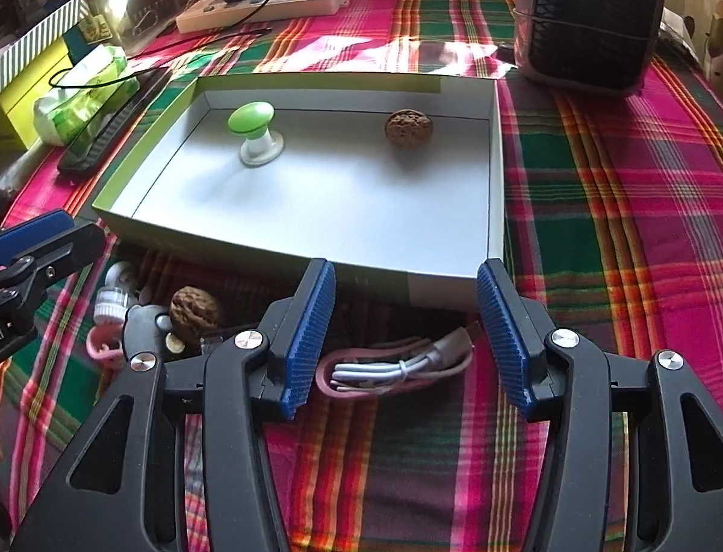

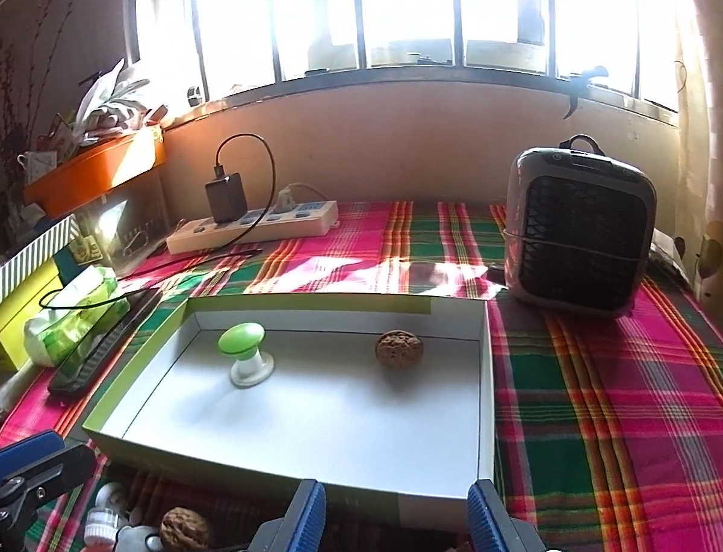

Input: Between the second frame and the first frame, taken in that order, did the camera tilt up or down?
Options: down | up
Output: down
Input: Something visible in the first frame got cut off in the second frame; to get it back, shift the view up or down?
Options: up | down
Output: down
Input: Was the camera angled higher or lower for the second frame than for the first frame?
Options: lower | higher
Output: higher
